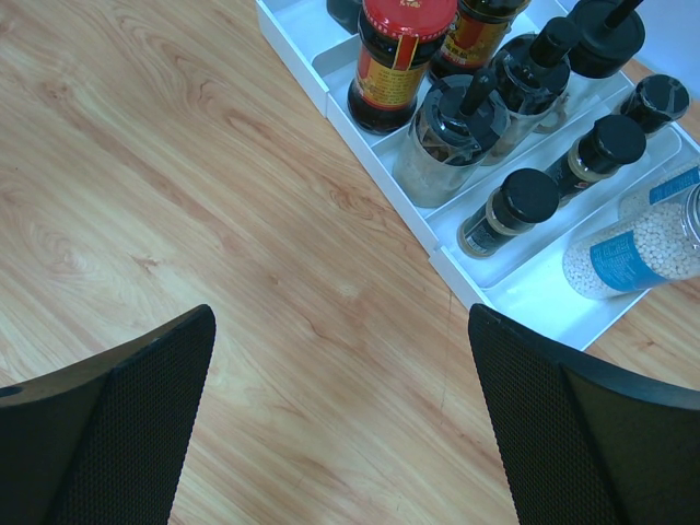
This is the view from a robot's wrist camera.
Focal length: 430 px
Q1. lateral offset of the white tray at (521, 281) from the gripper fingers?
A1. Right 16.3 centimetres.

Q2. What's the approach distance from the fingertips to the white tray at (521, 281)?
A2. Approx. 15.7 centimetres.

